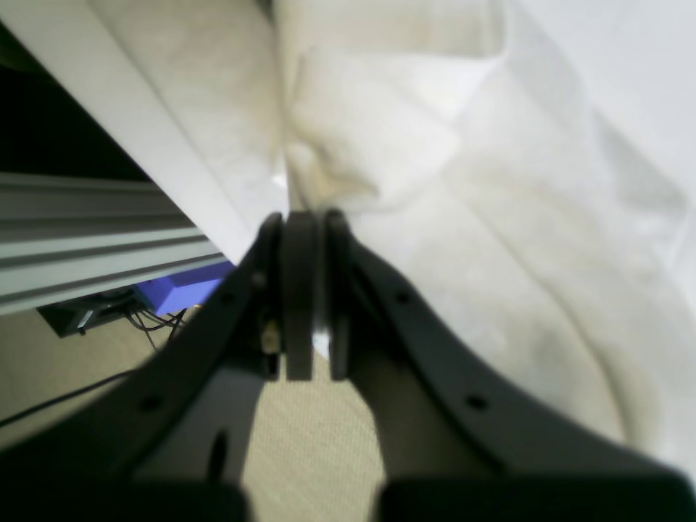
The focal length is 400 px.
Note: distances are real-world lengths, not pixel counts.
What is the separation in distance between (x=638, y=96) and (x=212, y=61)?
0.561 ft

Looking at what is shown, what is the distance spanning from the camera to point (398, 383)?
0.237 ft

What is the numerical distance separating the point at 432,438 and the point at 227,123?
6.70 inches

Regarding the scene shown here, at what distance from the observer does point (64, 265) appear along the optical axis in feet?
0.725

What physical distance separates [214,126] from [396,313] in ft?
0.498

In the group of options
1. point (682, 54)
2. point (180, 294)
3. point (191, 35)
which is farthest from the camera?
point (180, 294)

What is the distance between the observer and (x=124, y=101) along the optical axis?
199mm

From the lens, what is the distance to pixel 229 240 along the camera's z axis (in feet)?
0.643

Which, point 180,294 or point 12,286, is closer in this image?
point 12,286

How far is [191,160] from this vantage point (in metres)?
0.193

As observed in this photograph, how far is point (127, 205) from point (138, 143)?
8.9cm

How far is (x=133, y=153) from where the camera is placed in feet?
0.668

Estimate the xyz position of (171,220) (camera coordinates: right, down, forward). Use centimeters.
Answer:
(-13.6, -3.2, 29.6)

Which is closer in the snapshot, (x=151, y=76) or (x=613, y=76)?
(x=613, y=76)

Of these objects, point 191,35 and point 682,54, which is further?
point 191,35

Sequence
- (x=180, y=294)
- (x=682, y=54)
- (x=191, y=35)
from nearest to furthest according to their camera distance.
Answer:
(x=682, y=54)
(x=191, y=35)
(x=180, y=294)

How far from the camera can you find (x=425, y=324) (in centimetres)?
7.6

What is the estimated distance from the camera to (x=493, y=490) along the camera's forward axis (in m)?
0.038

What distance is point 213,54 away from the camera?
184 mm

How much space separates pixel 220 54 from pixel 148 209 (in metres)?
0.148

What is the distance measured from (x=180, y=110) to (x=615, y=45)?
0.590ft

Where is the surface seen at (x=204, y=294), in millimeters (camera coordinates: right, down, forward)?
(-143, 33, 383)

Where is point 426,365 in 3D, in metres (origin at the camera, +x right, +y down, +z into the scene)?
(0.012, 0.017, 0.065)
